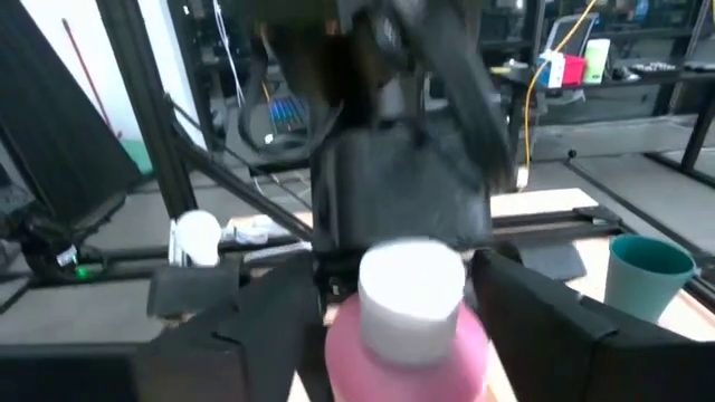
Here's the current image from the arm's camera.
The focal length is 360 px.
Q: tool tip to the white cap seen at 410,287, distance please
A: Measured from the fingertips, the white cap seen at 410,287 is 0.6 in away.
